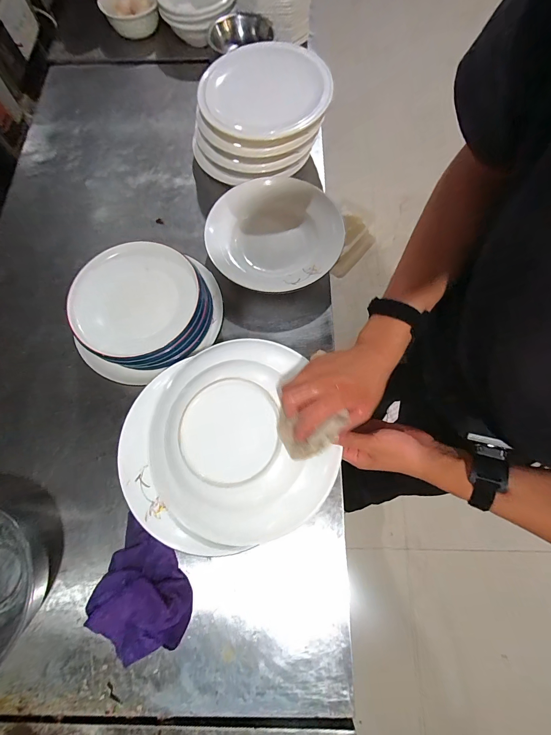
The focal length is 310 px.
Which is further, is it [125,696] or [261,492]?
[125,696]

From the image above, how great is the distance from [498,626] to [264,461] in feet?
5.706

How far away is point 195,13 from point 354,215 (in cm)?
104.4

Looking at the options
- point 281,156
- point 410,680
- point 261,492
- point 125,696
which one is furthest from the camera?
point 410,680

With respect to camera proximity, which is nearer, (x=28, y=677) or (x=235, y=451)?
(x=235, y=451)

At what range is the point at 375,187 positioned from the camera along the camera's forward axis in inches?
67.80

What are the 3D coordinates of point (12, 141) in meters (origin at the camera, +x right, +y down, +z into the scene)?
(-1.544, -1.328, 1.817)

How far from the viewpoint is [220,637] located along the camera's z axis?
0.506 m

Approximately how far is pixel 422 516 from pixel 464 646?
697mm

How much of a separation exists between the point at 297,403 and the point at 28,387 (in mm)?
587

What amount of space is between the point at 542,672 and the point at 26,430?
210.0 cm

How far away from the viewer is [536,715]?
4.014 ft

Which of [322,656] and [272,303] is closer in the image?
[322,656]

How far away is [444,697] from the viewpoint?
1.302 metres

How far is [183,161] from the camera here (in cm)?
82.6

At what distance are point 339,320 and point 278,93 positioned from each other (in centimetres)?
97.3

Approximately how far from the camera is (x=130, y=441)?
1.596 feet

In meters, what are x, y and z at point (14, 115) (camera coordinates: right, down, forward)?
(-1.454, -1.402, 1.721)

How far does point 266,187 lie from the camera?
0.719m

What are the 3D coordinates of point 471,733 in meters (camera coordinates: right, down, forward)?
(0.782, 1.465, 1.235)

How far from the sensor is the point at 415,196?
5.754ft

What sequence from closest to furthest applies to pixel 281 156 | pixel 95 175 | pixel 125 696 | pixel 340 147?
pixel 125 696
pixel 281 156
pixel 95 175
pixel 340 147

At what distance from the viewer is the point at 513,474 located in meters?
0.347
